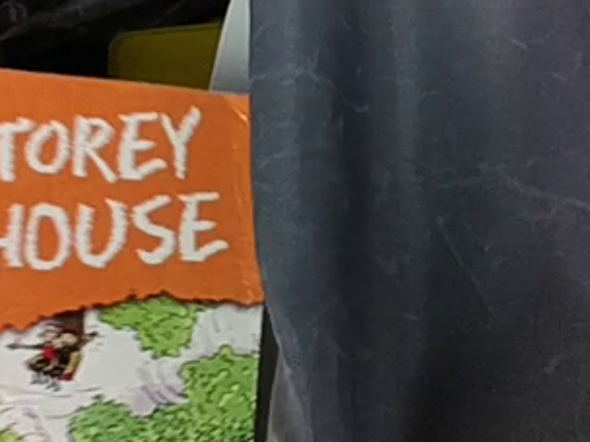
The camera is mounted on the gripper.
| the spot at column 76, row 154 depth from viewpoint (centimeters) | 16.3 |
| Euclidean distance the spot at column 142, row 363 to the spot at column 20, row 386 (centimeters) | 3.2 |
| sensor-to-spot at column 142, row 363 distance (centimeters) | 15.7 |
| distance from the spot at column 127, row 291 to the spot at column 78, row 144 (centimeters) | 3.9 |
| distance from camera to the spot at column 127, row 291 (centimeters) | 15.9 |
